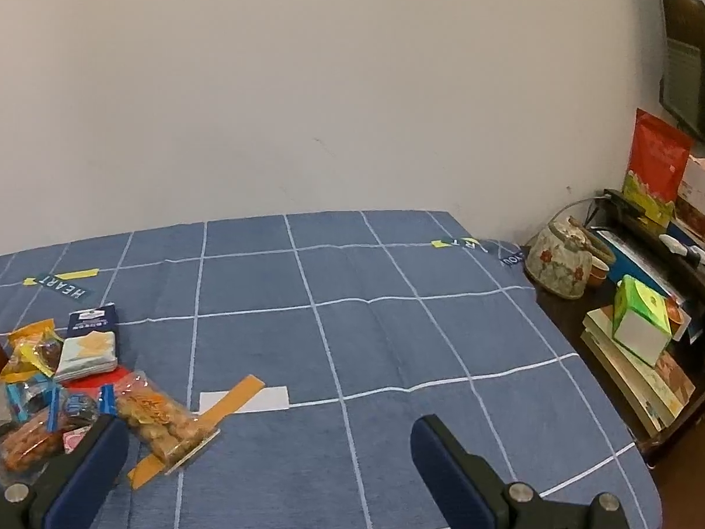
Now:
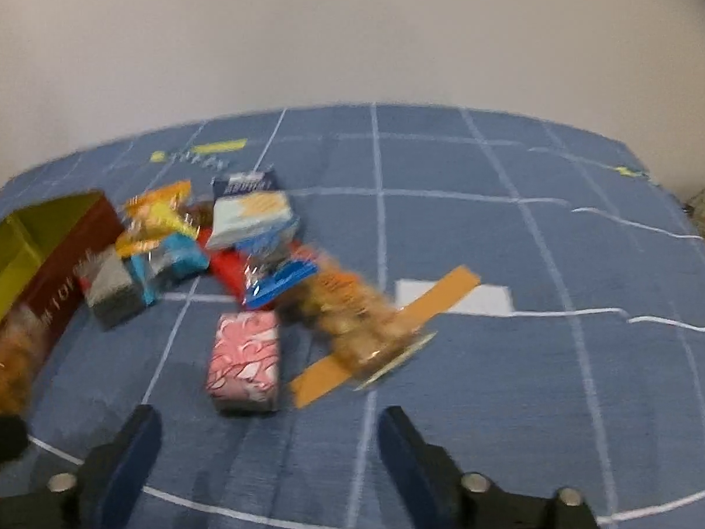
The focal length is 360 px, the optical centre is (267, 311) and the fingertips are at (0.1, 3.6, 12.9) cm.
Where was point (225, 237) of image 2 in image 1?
[66, 373]
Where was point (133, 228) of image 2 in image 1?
[13, 360]
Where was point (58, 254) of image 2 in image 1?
out of view
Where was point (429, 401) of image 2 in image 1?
[222, 477]
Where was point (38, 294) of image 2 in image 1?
out of view
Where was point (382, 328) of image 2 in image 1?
[181, 431]
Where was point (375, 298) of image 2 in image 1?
[176, 411]
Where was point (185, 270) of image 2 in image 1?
[49, 398]
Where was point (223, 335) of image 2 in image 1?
[69, 445]
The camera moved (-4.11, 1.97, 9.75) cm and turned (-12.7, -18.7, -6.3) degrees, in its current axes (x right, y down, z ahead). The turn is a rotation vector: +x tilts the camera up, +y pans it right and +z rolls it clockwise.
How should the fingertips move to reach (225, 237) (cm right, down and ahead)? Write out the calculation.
Same point in image 1: (66, 373)
Lens distortion: too large to triangulate
Depth by eye: about 22.9 cm
Right of the camera = (x - centre x) * depth / focal length = (225 - 267) * 22.9 / 360 = -2.7 cm
Down from the camera = (y - centre y) * depth / focal length = (237 - 311) * 22.9 / 360 = -4.7 cm
Offset = (right, down, depth) - fingertips = (-2.7, -4.7, 22.9) - (0.1, 3.6, 12.9) = (-2.8, -8.3, 10.0) cm
Between the fingers? no
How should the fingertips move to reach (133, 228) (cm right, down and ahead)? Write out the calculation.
Same point in image 1: (13, 360)
Lens distortion: too large to triangulate
Depth by eye: about 28.1 cm
Right of the camera: about -11.2 cm
Down from the camera: about -7.0 cm
Offset = (right, down, depth) - fingertips = (-11.2, -7.0, 28.1) - (0.1, 3.6, 12.9) = (-11.3, -10.6, 15.2) cm
Between the fingers? no
